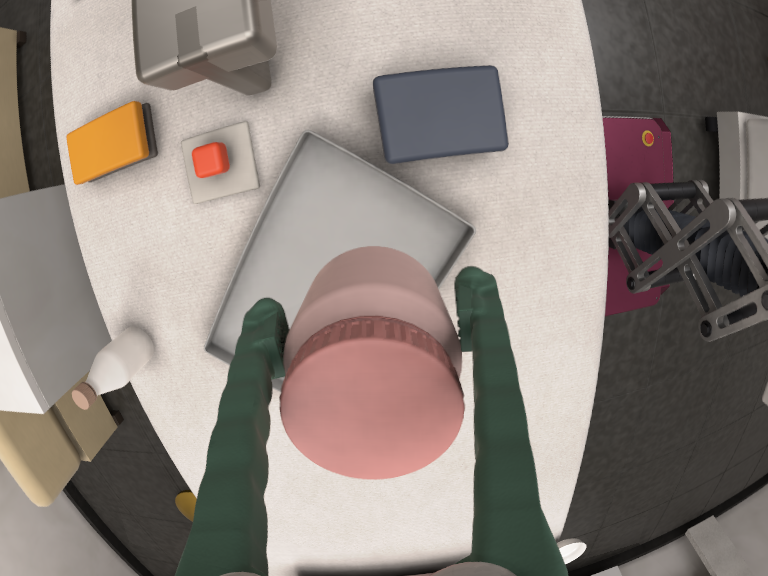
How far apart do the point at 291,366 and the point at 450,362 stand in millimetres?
50

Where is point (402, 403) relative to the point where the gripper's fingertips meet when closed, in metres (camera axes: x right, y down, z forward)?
(0.012, 0.026, -0.062)

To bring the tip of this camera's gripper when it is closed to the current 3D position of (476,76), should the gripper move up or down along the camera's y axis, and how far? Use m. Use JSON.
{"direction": "up", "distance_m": 0.236}

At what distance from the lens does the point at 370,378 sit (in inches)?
4.26

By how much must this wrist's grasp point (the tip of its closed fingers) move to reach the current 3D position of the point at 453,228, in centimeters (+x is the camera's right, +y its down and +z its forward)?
(9.5, -8.5, 29.9)

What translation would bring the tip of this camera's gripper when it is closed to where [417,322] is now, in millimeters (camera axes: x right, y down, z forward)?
(18, 2, -48)

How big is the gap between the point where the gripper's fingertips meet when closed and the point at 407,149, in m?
0.26

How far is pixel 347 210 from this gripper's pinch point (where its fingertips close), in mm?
311

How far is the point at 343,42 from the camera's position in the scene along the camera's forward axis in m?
0.39

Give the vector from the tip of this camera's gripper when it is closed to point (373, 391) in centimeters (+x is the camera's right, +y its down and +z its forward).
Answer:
(0.3, 2.2, -6.3)

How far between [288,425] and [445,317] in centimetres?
6.6

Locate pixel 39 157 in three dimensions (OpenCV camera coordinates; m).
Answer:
(-1.478, -0.560, 1.066)

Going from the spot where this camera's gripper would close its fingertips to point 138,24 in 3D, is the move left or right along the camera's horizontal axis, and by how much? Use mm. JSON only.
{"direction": "left", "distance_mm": 202}

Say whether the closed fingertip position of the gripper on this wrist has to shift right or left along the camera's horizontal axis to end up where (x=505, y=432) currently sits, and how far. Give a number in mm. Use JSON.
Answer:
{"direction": "right", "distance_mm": 33}

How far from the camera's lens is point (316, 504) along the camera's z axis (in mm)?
653

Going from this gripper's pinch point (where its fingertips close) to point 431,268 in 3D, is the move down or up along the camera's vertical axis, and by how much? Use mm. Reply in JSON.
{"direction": "up", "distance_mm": 35}

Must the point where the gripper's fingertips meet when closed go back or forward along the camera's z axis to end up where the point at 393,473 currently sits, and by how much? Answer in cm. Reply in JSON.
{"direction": "back", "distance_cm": 5.1}

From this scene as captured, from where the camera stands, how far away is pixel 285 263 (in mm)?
485

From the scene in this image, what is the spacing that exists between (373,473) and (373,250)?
0.10 meters

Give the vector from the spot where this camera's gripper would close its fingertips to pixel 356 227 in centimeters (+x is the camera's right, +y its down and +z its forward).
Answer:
(-2.8, -8.5, 29.7)
